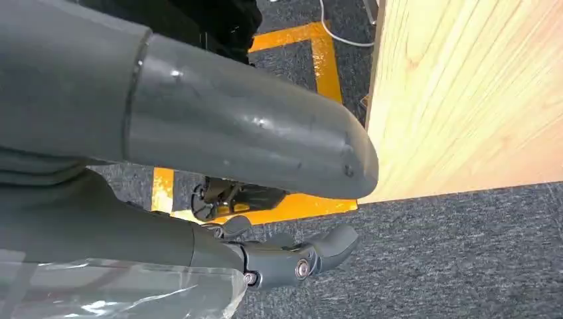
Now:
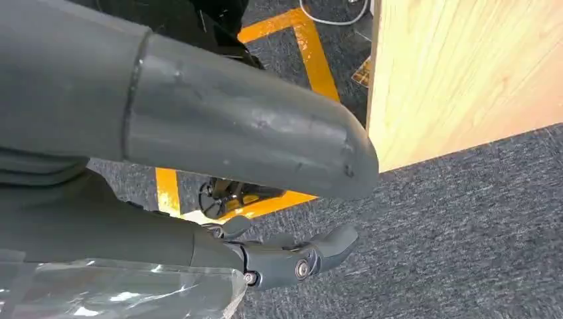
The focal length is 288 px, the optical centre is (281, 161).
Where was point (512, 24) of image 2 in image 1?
[514, 94]
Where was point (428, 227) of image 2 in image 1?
[412, 265]
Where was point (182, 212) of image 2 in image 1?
[173, 212]
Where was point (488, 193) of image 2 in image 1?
[478, 240]
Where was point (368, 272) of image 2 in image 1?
[345, 300]
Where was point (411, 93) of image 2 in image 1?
[407, 140]
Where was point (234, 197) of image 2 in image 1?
[225, 203]
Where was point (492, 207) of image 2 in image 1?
[479, 256]
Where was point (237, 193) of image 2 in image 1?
[229, 200]
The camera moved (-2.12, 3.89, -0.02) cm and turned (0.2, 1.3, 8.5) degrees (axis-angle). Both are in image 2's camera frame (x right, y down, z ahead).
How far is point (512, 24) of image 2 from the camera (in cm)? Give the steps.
Same point in image 1: (514, 94)
Lens distortion: small
Without the rotation = (514, 94) rotated by (-0.2, -1.3, -8.5) degrees = (491, 64)
Disparity in y = 64 - 24 = 40 px
Pixels from centre = 64 - 161 = -97 px
Depth = (focal length * move down - pixels from centre * move ahead) / disparity = (288 * 3.89 - (-97) * (-0.02)) / 40 = (1120.32 - 1.94) / 40 = 1118.38 / 40 = 28.0 cm
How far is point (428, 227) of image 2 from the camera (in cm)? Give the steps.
Same point in image 1: (412, 265)
Lens distortion: small
Without the rotation = (412, 265) rotated by (-0.2, -1.3, -8.5) degrees = (418, 245)
Disparity in y = 245 - 227 = 18 px
Pixels from centre = 245 - 161 = 84 px
Depth = (focal length * move down - pixels from centre * move ahead) / disparity = (288 * 3.89 - 84 * (-0.02)) / 18 = (1120.32 - (-1.68)) / 18 = 1122 / 18 = 62.3 cm
